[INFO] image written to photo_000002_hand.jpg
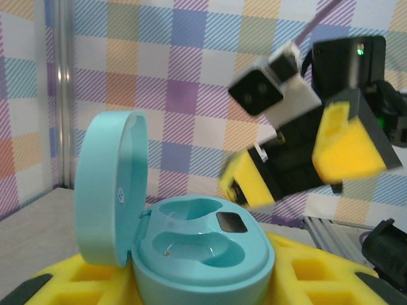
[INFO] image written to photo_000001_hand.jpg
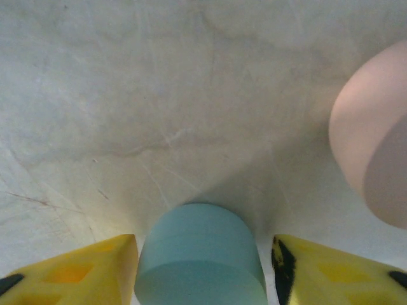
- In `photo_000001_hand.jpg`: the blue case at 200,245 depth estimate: 7 cm
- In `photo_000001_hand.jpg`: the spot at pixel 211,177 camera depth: 8 cm
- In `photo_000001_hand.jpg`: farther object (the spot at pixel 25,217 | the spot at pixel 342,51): the spot at pixel 25,217
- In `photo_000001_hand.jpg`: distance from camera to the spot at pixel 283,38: 6 cm
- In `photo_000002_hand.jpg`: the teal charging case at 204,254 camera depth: 7 cm
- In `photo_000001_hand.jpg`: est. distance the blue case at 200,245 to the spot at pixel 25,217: 7 cm
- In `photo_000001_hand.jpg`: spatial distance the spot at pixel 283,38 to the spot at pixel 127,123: 4 cm
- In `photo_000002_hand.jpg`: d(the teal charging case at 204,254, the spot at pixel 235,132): 65 cm
